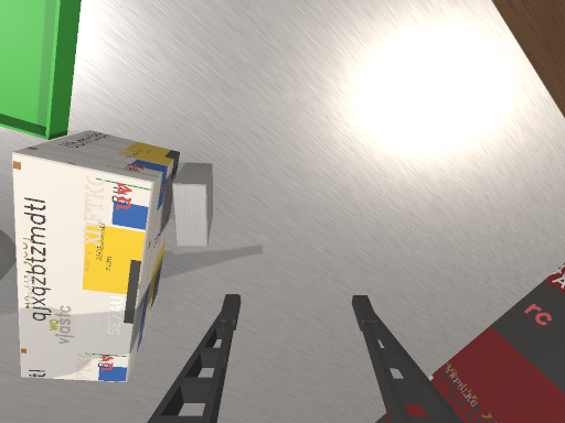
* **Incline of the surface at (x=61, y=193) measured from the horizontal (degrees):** 0
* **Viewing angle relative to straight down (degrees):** 25
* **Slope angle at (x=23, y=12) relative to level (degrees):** 0
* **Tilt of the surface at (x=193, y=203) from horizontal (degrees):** 0
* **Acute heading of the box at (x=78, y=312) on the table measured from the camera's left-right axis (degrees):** 74
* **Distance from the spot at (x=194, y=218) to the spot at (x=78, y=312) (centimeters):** 8
